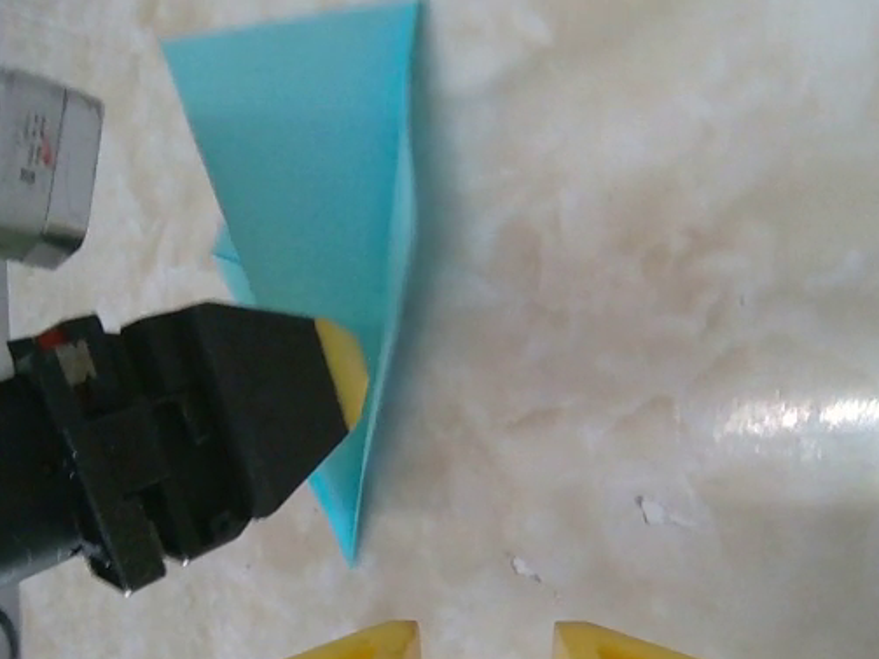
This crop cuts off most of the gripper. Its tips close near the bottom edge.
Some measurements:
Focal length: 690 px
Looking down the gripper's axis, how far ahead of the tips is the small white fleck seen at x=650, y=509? About 8.4 cm, forward only.
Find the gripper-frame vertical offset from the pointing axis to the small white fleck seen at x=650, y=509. Move the gripper 3.5 cm down.
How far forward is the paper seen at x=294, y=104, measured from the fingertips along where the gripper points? About 19.8 cm along the axis.
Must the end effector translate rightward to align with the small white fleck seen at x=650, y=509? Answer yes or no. yes
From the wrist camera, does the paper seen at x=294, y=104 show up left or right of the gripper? Left, no doubt.
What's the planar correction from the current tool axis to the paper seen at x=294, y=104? Move the gripper 6.7 cm left and 6.0 cm up.
